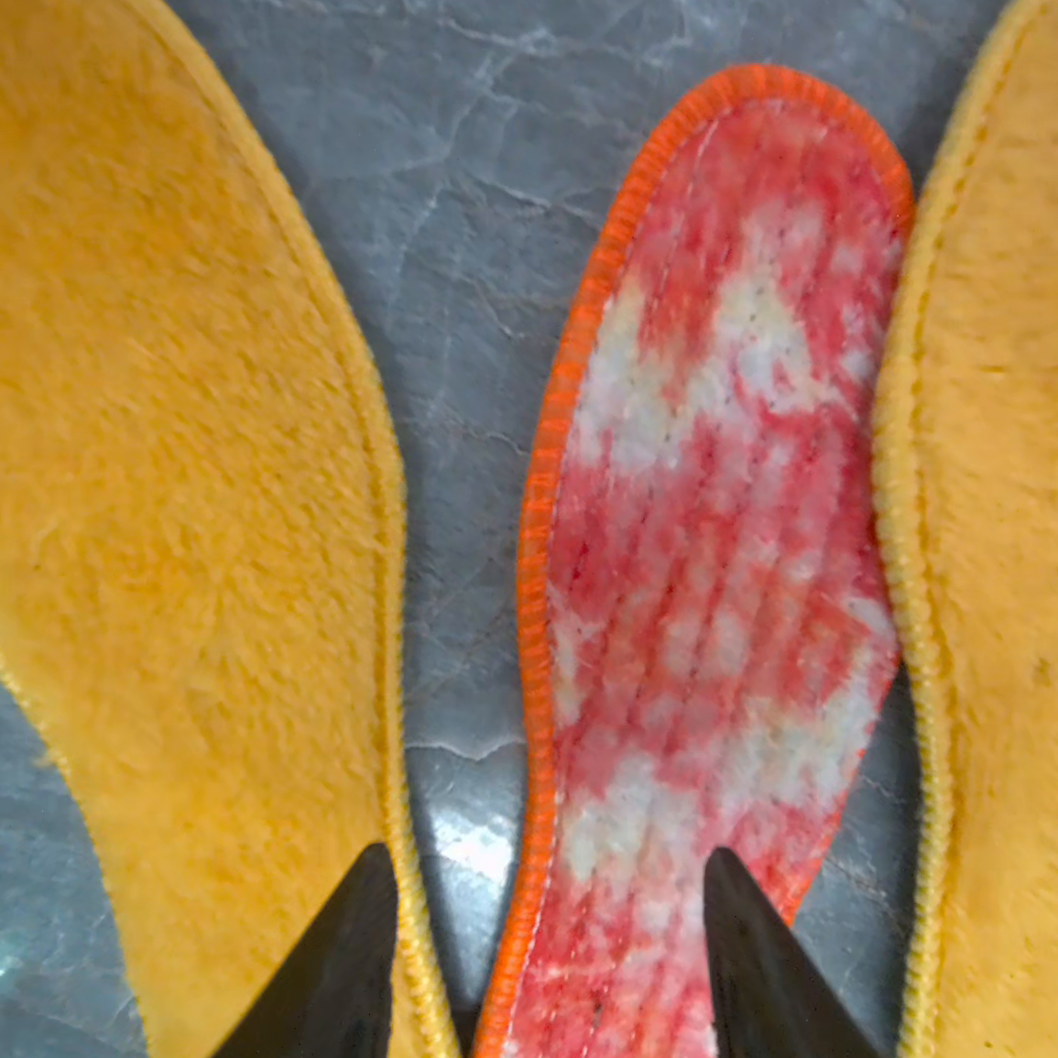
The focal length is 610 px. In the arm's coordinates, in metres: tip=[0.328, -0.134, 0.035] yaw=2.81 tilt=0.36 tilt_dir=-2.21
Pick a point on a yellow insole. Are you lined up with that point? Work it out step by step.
Yellow insole: at (122, 390)
Spot straight below the gripper: (546, 822)
Offset right in the picture ≈ -0.067 m
Offset up in the picture ≈ 0.071 m
Picture right, in the arm's axes = (cos(yaw), sin(yaw)) = (cos(2.81), sin(2.81)) = (-0.946, 0.326)
Picture up, in the arm's axes = (-sin(yaw), cos(yaw)) = (-0.326, -0.946)
Move = offset right × picture right + offset up × picture up = -0.067 × (-0.946, 0.326) + 0.071 × (-0.326, -0.946) = (0.040, -0.089) m
Target = tip + move = (0.328, -0.134) + (0.040, -0.089) = (0.368, -0.223) m
Distance to move = √(0.040² + (-0.089)²) = 0.098 m
Lined up (within 0.02 m)? 0.098 ≥ 0.02, so no
